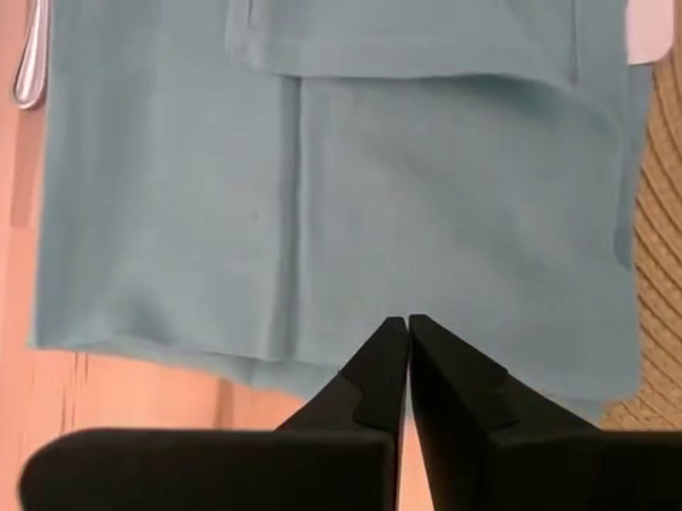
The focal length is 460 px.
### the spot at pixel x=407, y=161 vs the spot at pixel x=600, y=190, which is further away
The spot at pixel x=407, y=161.

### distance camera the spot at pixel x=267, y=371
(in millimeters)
Approximately 180mm.

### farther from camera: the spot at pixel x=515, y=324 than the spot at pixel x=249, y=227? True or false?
False.

